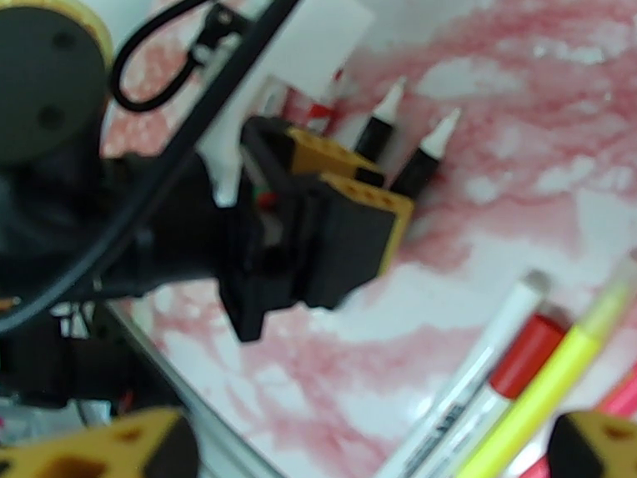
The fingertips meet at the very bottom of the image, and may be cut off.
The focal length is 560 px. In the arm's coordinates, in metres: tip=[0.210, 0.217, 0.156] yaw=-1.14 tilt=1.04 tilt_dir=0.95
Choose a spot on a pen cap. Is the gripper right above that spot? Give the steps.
Pen cap: at (537, 340)
Where the gripper would land: (614, 397)
Offset right in the picture: about -0.033 m
Offset up in the picture: about 0.027 m
Picture right, in the arm's axes = (cos(yaw), sin(yaw)) = (cos(-1.14), sin(-1.14)) = (0.418, -0.909)
Picture up, in the arm's axes = (-sin(yaw), cos(yaw)) = (0.909, 0.418)
Move = offset right * picture right + offset up * picture up = -0.033 * (0.418, -0.909) + 0.027 * (0.909, 0.418) = (0.011, 0.041) m
Goal = tip + move = (0.210, 0.217) + (0.011, 0.041) = (0.221, 0.258) m
Distance to move = sqrt(0.011^2 + 0.041^2) = 0.042 m
Lined up (within 0.02 m)? 0.042 >= 0.02, so no
